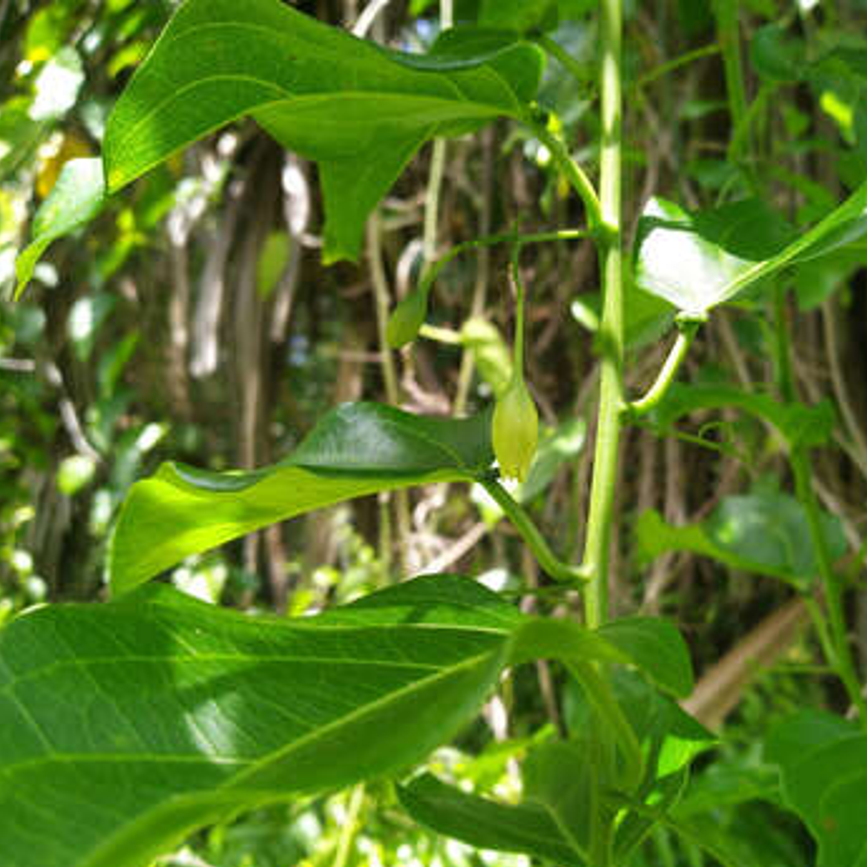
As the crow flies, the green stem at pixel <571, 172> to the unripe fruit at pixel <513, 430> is 5.6 centimetres.
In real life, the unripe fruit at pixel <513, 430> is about 1.8 centimetres long.
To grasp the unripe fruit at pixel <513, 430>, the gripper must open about 0.8 centimetres.
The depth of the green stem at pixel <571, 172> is 32.0 centimetres.
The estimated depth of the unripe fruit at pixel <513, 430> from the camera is 29.5 centimetres.
